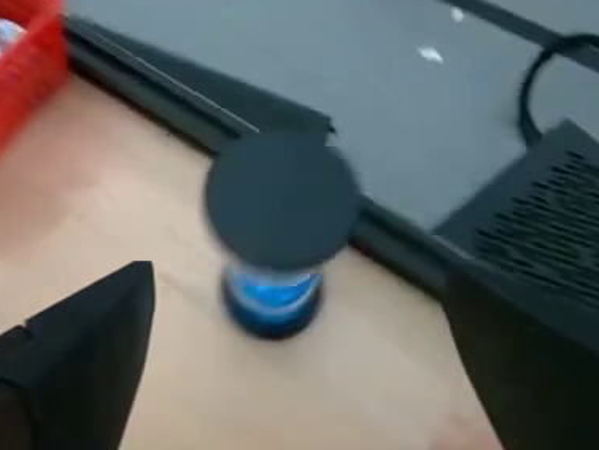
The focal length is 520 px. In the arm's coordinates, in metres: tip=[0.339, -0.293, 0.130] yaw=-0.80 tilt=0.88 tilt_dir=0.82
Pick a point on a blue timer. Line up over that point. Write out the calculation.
Blue timer: at (277, 245)
Where the gripper would land: (291, 382)
Error right in the image ≈ -0.005 m
Error up in the image ≈ 0.020 m
Image right, in the arm's axes = (cos(yaw), sin(yaw)) = (cos(-0.80), sin(-0.80)) = (0.697, -0.717)
Image up, in the arm's axes = (-sin(yaw), cos(yaw)) = (0.717, 0.697)
Move = error right * image right + error up * image up = -0.005 * (0.697, -0.717) + 0.020 * (0.717, 0.697) = (0.011, 0.018) m
New position = tip + move = (0.339, -0.293) + (0.011, 0.018) = (0.350, -0.275) m
Length of the move = sqrt(0.011^2 + 0.018^2) = 0.021 m
Lined up to begin with (within 0.02 m)? 0.021 >= 0.02, so no
